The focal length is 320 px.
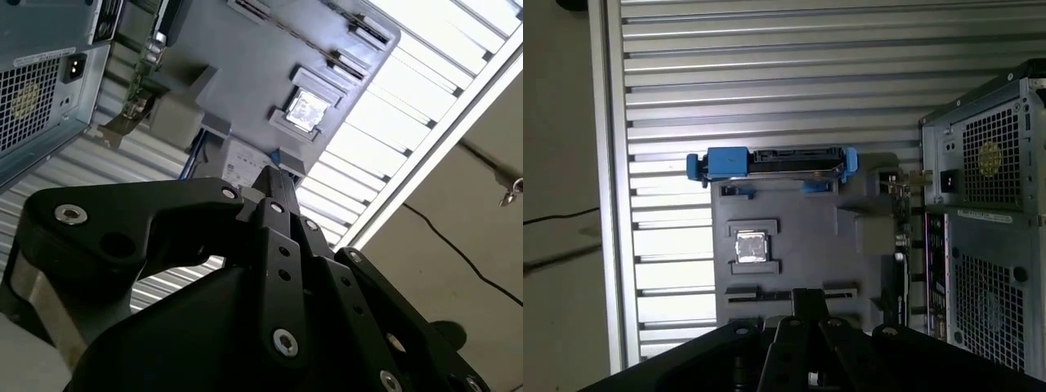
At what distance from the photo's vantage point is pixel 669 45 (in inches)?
14.73

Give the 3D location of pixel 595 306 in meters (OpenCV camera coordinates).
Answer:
(-0.685, 0.390, 1.161)

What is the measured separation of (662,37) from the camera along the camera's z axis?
0.37 meters

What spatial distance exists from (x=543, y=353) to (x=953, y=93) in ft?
4.97

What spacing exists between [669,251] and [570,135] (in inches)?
41.96

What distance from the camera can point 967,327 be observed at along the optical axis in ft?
0.96

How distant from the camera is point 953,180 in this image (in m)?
0.33

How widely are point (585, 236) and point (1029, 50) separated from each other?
131.3 cm

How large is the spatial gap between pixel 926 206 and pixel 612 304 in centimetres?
38.2

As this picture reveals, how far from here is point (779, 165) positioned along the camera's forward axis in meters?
0.22

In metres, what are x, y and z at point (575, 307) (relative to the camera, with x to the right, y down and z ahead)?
(-0.765, 0.394, 1.163)

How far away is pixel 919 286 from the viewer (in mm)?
382

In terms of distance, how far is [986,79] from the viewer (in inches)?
14.74

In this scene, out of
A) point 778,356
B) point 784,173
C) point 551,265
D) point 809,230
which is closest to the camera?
point 778,356

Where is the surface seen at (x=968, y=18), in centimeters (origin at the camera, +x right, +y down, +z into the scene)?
(21.5, -21.1, 37.3)

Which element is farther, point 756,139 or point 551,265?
point 551,265

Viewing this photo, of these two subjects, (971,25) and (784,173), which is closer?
(784,173)

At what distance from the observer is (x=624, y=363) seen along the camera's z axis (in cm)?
38.3

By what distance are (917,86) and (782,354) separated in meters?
0.37

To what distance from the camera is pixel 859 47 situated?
374 millimetres

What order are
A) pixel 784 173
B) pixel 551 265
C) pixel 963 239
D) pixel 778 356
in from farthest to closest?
pixel 551 265
pixel 963 239
pixel 784 173
pixel 778 356

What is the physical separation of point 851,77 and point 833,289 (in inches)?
9.56

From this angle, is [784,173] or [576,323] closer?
[784,173]
